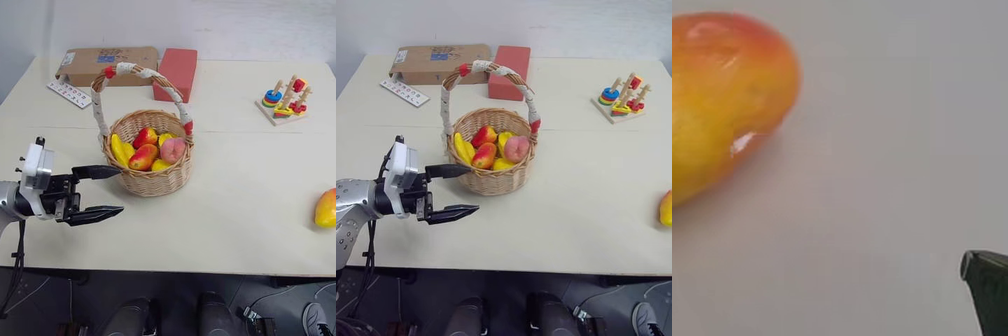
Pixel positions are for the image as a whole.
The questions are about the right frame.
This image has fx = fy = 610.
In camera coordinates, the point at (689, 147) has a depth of 195 mm.
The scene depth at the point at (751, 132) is 214 mm.
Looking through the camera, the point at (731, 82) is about 213 mm away.
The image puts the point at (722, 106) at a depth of 206 mm.
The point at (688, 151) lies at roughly 194 mm from the camera.
